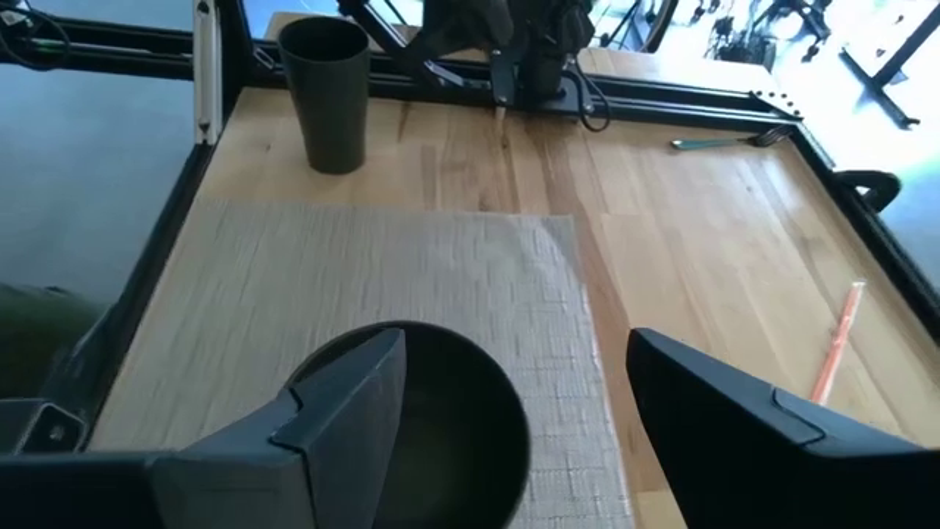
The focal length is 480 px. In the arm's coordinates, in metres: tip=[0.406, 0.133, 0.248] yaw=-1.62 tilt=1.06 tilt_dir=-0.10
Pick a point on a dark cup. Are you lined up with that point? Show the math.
Dark cup: at (320, 41)
Where the gripper would land, going straight down: below the picture
Error right in the picture: about -0.151 m
Error up in the picture: about 0.389 m
Picture right, in the arm's axes = (cos(yaw), sin(yaw)) = (cos(-1.62), sin(-1.62)) = (-0.049, -0.999)
Picture up, in the arm's axes = (-sin(yaw), cos(yaw)) = (0.999, -0.049)
Move = error right * picture right + error up * picture up = -0.151 * (-0.049, -0.999) + 0.389 * (0.999, -0.049) = (0.396, 0.132) m
Target = tip + move = (0.406, 0.133) + (0.396, 0.132) = (0.802, 0.265) m
Length of the move = sqrt(0.396^2 + 0.132^2) = 0.417 m
Lined up (within 0.02 m)? 0.417 >= 0.02, so no
